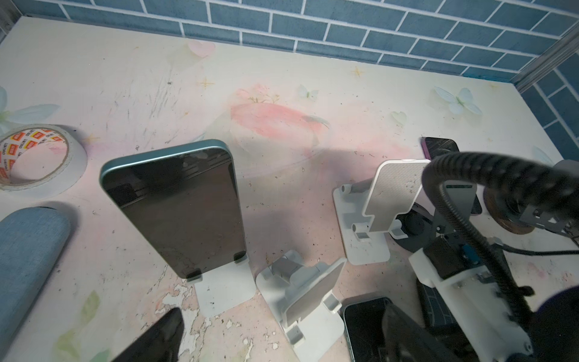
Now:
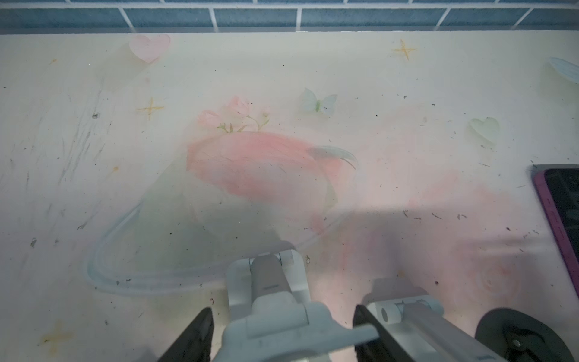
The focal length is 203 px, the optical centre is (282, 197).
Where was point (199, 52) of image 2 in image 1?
[234, 55]
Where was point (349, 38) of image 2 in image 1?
[326, 60]
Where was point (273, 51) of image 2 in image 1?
[281, 61]
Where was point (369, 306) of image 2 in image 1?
[335, 189]
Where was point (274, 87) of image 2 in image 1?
[282, 81]
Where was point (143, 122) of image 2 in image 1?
[201, 90]
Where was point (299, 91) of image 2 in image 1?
[297, 85]
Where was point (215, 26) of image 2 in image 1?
[240, 42]
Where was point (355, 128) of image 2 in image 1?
[329, 108]
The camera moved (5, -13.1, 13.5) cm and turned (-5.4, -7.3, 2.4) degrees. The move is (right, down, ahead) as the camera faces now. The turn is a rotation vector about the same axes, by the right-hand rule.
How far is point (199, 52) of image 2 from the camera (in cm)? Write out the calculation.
Same point in image 1: (234, 55)
Lens distortion: small, but non-square pixels can throw off triangulation
Depth ~ 26.6 cm
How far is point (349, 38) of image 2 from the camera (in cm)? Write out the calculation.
Same point in image 1: (326, 60)
Lens distortion: small, but non-square pixels can throw off triangulation
Depth ~ 27.7 cm
